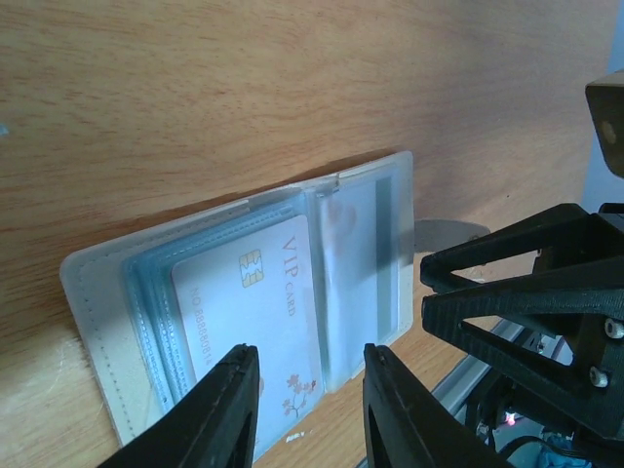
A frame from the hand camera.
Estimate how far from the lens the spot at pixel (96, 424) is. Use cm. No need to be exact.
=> 11 cm
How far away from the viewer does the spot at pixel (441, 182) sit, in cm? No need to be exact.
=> 23 cm
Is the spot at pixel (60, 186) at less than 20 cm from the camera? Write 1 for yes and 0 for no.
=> 1
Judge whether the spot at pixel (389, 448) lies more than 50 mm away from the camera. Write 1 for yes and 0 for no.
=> 1
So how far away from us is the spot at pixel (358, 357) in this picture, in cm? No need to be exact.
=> 19 cm
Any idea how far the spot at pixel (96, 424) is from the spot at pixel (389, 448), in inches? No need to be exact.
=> 3 in
